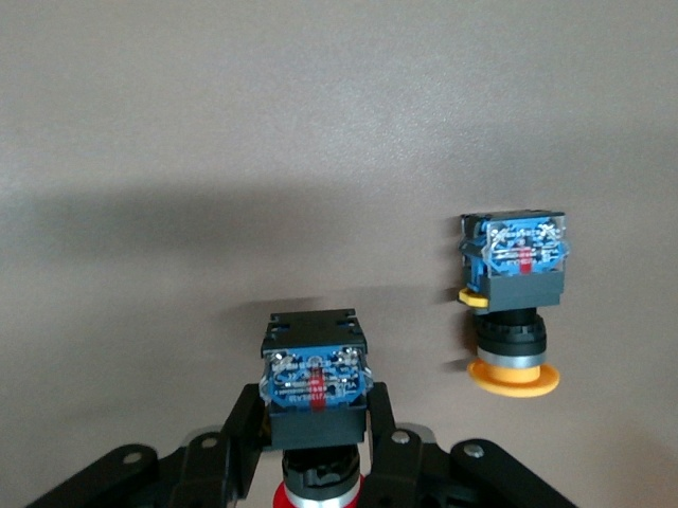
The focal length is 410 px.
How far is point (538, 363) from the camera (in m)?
0.17
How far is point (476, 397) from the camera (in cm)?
20.6
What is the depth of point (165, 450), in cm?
19.4
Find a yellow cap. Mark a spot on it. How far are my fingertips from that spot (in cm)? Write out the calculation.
Where the fingertips would meet: pixel (314, 404), depth ≈ 16.4 cm
Yellow cap: pixel (533, 381), depth ≈ 17.3 cm
Forward = object depth − fingertip depth = 17.3 − 16.4 = 0.9 cm
Right of the fingertips ≈ 9.2 cm
Down from the fingertips ≈ -0.6 cm
Straight-line distance = √(forward² + right² + down²) = √(0.9² + 9.2² + (-0.6)²) = 9.3 cm
